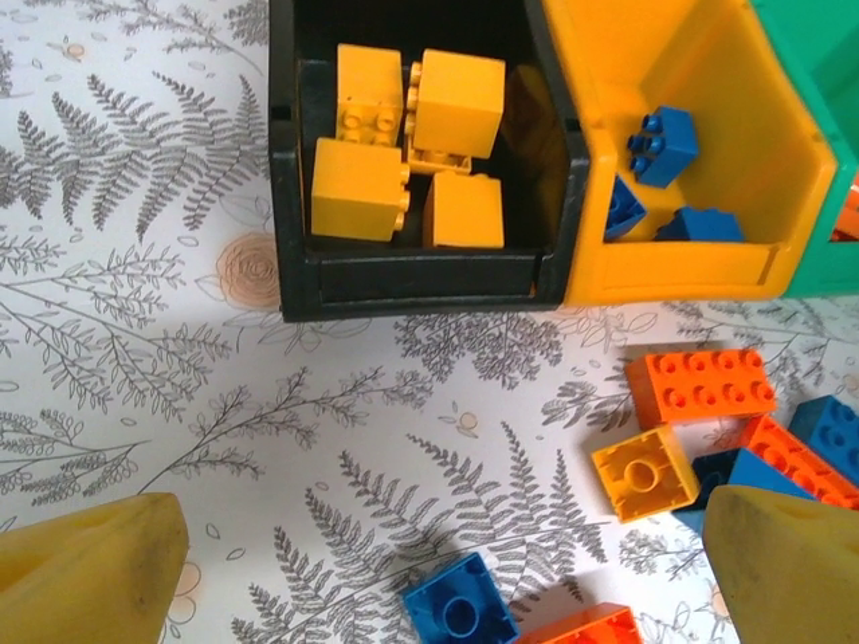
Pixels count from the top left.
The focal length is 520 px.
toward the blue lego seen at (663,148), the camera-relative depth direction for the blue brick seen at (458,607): farther
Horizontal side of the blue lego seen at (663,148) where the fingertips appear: left
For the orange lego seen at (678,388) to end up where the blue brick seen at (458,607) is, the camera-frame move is 10.3 cm left, 7.2 cm down and 5.2 cm back.
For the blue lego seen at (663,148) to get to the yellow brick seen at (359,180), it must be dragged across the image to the left.
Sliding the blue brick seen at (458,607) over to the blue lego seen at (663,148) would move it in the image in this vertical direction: up.
